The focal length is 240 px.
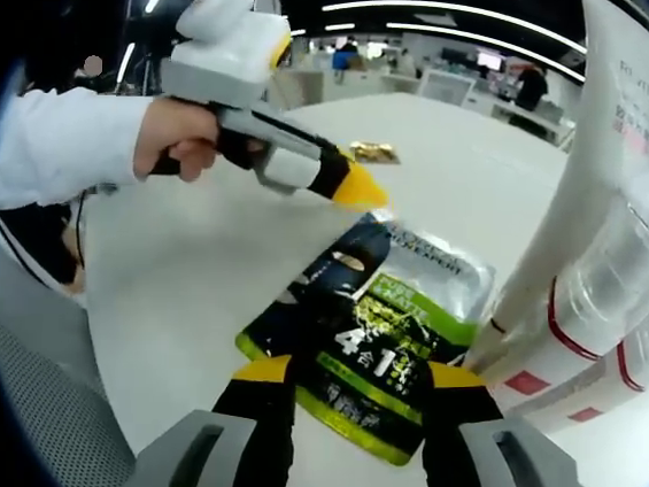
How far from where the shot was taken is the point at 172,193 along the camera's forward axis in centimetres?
27.8

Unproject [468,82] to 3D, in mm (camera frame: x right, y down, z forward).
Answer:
(981, -1182, 1229)

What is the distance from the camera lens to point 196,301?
0.15 metres

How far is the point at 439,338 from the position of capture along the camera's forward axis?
0.12m

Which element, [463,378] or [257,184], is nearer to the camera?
[463,378]

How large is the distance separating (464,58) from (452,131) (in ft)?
13.95

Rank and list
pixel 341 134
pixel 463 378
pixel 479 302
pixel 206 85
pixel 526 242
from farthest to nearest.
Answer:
pixel 341 134 > pixel 526 242 > pixel 479 302 > pixel 206 85 > pixel 463 378

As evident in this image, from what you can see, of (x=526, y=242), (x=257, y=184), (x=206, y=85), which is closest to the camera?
(x=206, y=85)

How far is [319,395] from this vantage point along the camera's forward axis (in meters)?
0.11

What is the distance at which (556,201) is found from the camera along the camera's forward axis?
0.06 meters

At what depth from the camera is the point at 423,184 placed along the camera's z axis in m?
0.26

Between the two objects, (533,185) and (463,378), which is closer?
(463,378)

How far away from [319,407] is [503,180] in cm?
36.7

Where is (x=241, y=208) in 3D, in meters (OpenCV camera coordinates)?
(-0.084, -0.036, 0.236)

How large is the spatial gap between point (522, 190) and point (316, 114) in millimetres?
464

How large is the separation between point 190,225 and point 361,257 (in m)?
0.17

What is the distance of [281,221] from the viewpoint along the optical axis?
8.51 inches

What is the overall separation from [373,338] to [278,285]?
73mm

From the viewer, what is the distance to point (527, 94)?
67.17 inches

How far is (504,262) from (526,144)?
0.62 meters

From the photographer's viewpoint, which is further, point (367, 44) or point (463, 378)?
point (367, 44)

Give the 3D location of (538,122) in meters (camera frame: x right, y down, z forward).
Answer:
(1.904, -1.160, 1.361)

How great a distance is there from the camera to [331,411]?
0.328 ft
